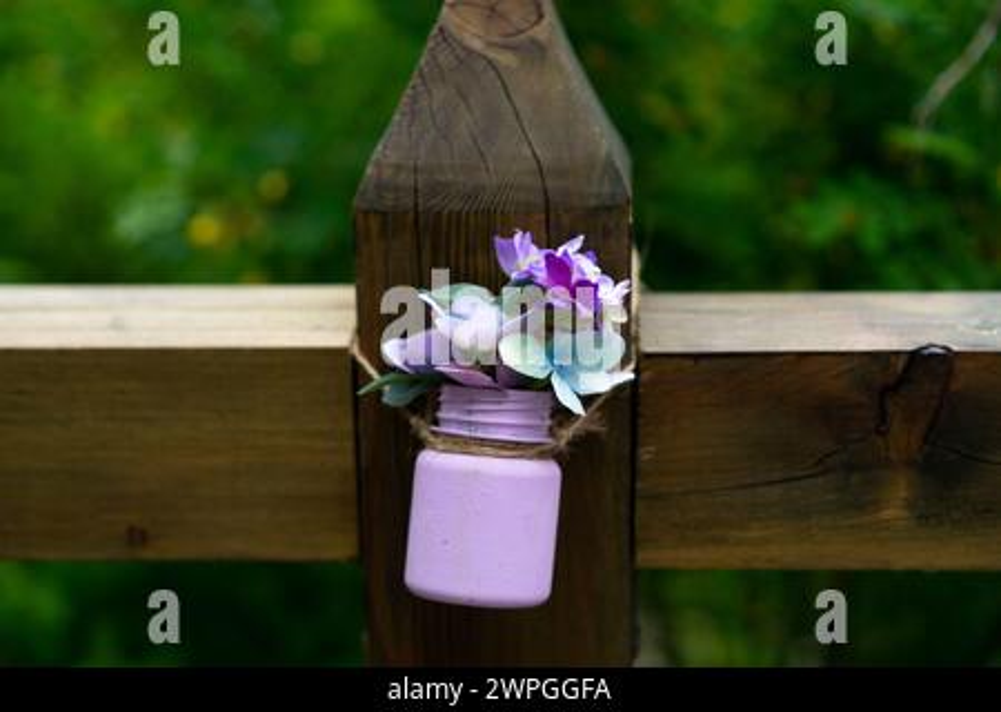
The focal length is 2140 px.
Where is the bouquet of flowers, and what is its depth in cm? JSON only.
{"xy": [517, 330], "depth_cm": 79.8}
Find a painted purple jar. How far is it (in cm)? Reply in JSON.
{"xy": [486, 506], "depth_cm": 80.3}
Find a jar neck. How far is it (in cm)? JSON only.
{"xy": [494, 414], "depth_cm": 81.2}
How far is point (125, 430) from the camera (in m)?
0.88
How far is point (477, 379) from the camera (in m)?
0.80
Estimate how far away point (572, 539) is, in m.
0.87
